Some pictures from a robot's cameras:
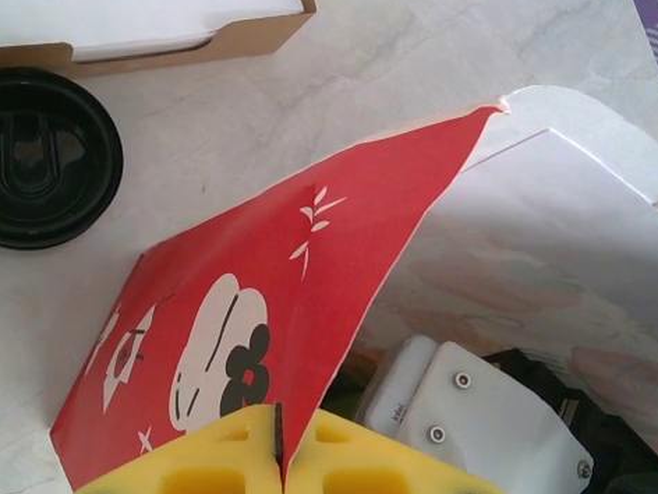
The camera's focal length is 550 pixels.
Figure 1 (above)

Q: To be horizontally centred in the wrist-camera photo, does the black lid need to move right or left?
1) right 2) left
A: 1
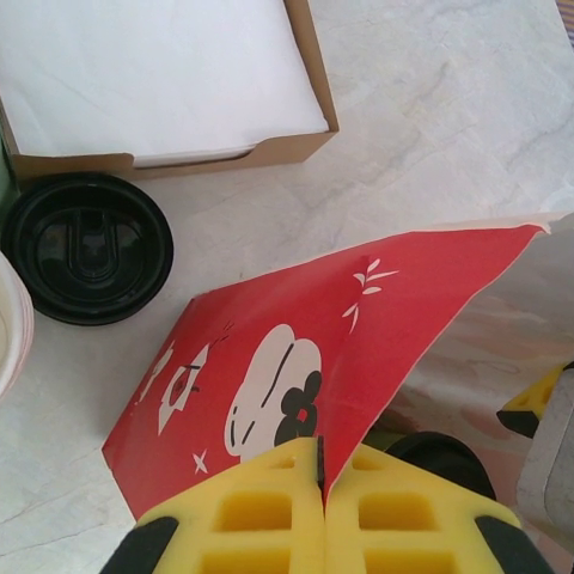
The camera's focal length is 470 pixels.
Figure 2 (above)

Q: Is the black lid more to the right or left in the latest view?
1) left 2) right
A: 1
